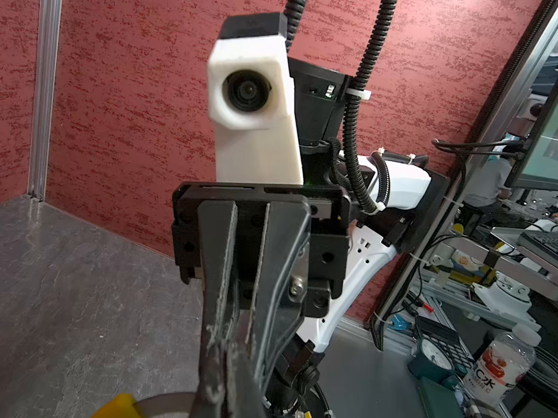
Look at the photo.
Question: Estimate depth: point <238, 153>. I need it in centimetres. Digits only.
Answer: 16.3

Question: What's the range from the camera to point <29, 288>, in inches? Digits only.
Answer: 20.7

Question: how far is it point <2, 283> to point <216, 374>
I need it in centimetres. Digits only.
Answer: 67.2

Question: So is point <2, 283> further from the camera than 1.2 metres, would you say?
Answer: No

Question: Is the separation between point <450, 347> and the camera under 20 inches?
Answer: No

